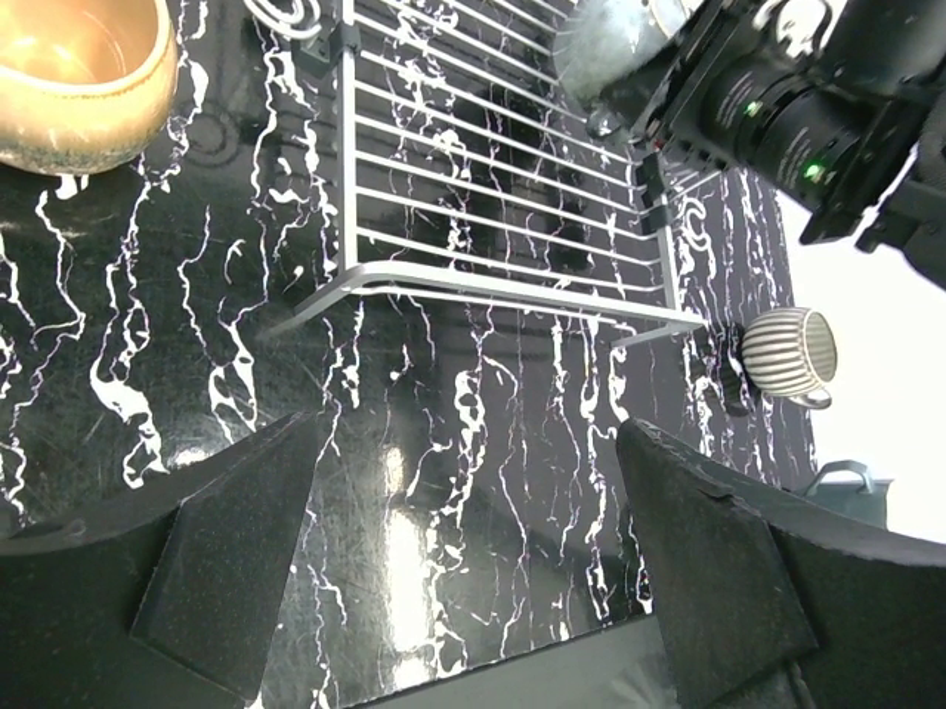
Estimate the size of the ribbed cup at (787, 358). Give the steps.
Real span ≈ 10.9 cm
Opposite edges: (742, 358), (837, 358)
Span in the image = 837 - 742 = 95 px
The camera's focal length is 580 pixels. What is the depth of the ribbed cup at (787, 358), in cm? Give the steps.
Depth = focal length * real span / span in the image = 580 * 10.9 / 95 = 66.5 cm
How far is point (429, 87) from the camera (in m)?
0.44
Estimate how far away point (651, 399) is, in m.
0.55
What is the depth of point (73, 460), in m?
0.27
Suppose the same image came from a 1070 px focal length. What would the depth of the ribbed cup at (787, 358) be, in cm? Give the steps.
Depth = focal length * real span / span in the image = 1070 * 10.9 / 95 = 122.8 cm
